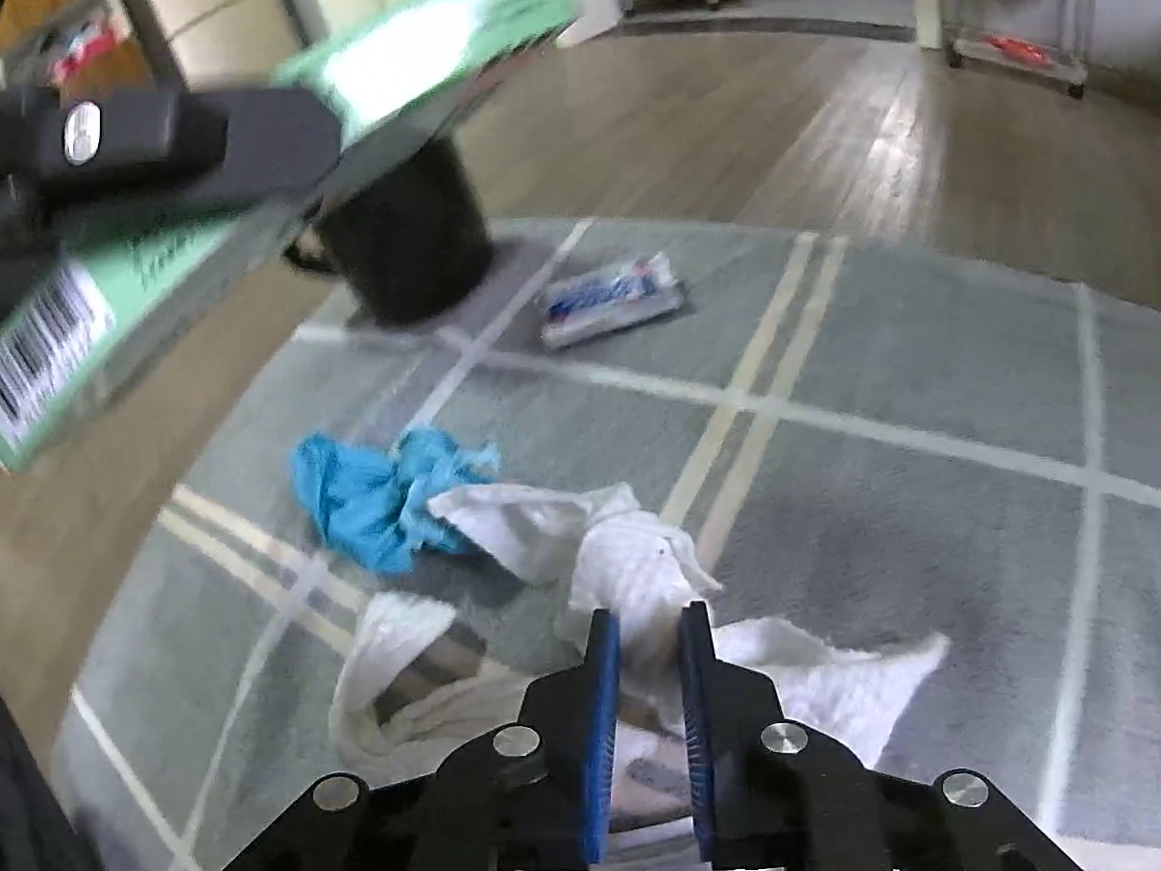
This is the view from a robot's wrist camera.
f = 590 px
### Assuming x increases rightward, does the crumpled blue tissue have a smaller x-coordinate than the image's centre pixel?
yes

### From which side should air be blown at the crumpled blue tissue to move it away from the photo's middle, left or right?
right

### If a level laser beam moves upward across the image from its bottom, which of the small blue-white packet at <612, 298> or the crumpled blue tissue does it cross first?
the crumpled blue tissue

